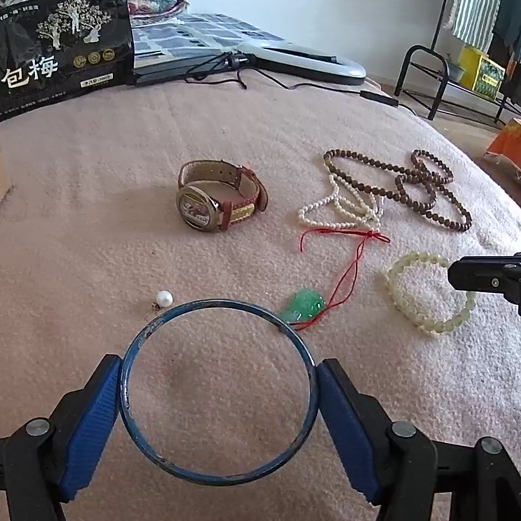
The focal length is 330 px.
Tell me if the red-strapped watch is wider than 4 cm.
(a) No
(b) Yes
b

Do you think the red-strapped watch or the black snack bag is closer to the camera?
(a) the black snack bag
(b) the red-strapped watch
b

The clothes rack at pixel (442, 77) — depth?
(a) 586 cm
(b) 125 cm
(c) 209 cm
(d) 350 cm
b

